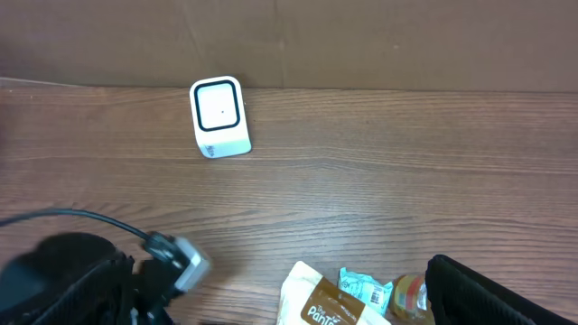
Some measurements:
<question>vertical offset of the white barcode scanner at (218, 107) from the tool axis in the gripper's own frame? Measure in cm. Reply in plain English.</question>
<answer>The TCP, moving up or down in the gripper's frame to center on the white barcode scanner at (218, 107), needs to go 5.4 cm down.</answer>
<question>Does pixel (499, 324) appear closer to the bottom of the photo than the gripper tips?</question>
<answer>Yes.</answer>
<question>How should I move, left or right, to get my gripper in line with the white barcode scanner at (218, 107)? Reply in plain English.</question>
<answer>Relative to my fingers, the white barcode scanner at (218, 107) is on my left.</answer>
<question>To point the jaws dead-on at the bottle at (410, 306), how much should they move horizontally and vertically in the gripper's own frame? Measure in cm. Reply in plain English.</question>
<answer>Aiming the tool tip at the bottle at (410, 306) without moving forward requires 15.3 cm to the right and 24.3 cm down.</answer>
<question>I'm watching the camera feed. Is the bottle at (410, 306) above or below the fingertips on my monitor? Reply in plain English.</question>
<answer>In the camera image, the bottle at (410, 306) is below the fingertips.</answer>
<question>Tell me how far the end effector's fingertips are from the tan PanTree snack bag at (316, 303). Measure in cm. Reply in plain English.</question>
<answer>The tan PanTree snack bag at (316, 303) is located 34.9 cm from the end effector's fingertips.</answer>
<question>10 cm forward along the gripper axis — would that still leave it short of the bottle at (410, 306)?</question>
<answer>Yes.</answer>
